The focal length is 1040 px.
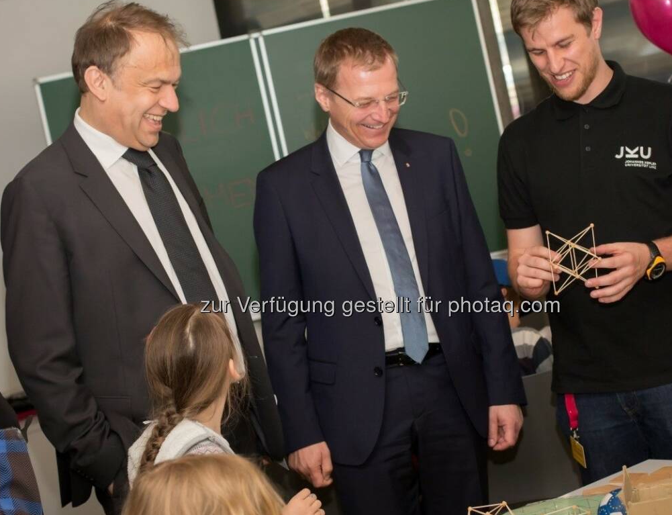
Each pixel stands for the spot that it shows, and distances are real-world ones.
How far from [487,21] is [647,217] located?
13.4ft

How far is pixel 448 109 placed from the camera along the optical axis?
560 cm

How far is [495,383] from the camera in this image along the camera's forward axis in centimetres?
300

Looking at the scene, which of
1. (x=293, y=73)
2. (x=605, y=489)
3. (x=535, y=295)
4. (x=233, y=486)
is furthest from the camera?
(x=293, y=73)

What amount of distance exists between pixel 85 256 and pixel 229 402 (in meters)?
0.55

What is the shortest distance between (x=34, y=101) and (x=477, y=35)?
2599 mm

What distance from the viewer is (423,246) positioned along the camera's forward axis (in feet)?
9.81

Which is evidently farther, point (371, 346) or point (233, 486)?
point (371, 346)

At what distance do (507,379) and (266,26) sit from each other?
5844 mm

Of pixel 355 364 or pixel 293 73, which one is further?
pixel 293 73

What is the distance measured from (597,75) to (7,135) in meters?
4.13

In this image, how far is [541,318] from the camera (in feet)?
17.7

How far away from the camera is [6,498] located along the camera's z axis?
88.0 inches

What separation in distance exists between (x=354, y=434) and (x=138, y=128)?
3.41 feet

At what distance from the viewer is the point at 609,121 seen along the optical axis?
9.22 feet

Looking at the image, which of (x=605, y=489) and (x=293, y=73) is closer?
(x=605, y=489)

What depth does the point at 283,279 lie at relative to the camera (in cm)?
300

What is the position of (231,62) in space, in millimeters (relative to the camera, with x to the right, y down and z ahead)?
(-549, -1034, 5528)

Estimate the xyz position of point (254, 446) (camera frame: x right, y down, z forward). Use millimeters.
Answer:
(-233, 544, 3001)

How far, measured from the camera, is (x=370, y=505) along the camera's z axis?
2.89 metres

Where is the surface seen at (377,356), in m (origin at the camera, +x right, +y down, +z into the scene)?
(0.12, 0.27, 2.89)

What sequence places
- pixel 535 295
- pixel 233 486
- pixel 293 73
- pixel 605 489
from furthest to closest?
pixel 293 73
pixel 535 295
pixel 605 489
pixel 233 486

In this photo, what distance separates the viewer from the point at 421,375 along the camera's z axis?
291 centimetres
